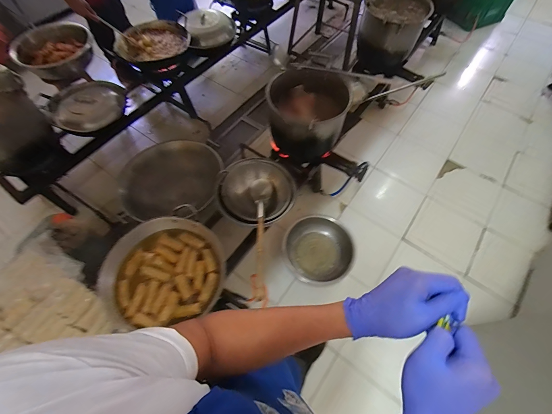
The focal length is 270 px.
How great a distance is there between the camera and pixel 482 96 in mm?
2098

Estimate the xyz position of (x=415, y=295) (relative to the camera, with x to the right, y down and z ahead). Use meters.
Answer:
(0.177, 0.113, 0.344)

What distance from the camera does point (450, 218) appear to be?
1.65 metres

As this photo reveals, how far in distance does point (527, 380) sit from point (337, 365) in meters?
0.79

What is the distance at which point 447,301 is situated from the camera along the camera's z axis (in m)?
0.33

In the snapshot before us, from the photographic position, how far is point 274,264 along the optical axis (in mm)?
1517

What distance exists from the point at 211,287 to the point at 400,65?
5.909ft

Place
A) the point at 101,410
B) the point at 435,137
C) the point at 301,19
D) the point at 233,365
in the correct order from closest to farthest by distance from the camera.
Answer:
the point at 101,410 < the point at 233,365 < the point at 435,137 < the point at 301,19

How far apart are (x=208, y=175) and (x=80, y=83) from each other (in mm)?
862

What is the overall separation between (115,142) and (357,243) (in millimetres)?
1588

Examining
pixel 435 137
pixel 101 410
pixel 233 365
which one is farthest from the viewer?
pixel 435 137

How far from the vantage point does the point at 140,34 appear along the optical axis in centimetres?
158.9

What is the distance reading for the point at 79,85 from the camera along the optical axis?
4.984 feet

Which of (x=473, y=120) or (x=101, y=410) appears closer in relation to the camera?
(x=101, y=410)

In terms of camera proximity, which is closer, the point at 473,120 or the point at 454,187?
the point at 454,187

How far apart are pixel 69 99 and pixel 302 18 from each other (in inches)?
77.05

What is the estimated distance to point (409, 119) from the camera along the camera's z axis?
2.01 m

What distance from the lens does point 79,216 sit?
151.2cm

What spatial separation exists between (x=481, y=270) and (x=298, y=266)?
101.5cm

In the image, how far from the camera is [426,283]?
0.35 metres

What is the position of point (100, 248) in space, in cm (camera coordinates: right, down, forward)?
(-89.4, 21.3, 137.8)

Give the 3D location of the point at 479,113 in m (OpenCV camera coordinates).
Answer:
(1.535, -0.707, 2.037)

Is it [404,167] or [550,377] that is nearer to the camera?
[550,377]
